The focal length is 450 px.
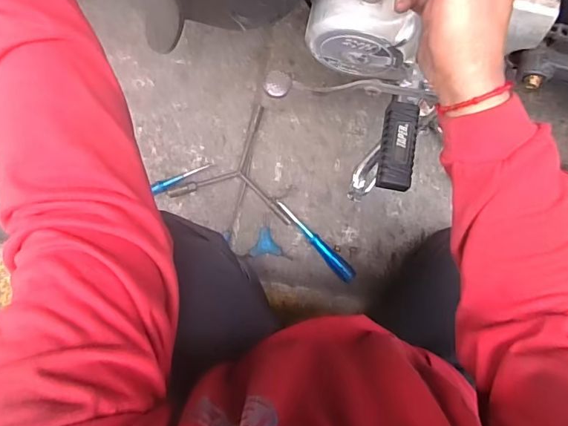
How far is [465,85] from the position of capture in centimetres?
31.3

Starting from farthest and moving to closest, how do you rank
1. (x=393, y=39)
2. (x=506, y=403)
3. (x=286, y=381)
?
(x=393, y=39)
(x=286, y=381)
(x=506, y=403)

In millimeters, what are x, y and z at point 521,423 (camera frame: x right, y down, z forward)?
(161, 142, 314)

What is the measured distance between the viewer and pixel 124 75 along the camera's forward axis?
2.710ft

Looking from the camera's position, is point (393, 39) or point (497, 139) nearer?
point (497, 139)

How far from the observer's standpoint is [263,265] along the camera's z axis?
827mm

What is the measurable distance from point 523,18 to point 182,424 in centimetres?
50.3

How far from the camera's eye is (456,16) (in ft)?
0.979

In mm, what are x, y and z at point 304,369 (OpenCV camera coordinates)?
(19, 143, 426)

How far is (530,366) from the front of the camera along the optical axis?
33.1cm

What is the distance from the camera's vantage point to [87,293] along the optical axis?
0.287 m

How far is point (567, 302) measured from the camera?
0.331m

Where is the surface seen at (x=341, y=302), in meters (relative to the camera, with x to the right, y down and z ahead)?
(0.103, 0.159, 0.823)

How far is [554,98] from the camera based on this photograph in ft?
2.949

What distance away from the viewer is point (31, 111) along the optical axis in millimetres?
314

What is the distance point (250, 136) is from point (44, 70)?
0.536m

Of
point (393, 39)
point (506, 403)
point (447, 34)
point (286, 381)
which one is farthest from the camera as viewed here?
point (393, 39)

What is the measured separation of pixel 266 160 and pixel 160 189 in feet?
0.651

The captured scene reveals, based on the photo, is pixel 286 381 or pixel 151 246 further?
pixel 286 381

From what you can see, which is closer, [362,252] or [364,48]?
[364,48]

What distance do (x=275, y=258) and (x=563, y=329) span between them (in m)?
0.550

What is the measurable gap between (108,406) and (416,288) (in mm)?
604

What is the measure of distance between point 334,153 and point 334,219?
124 millimetres
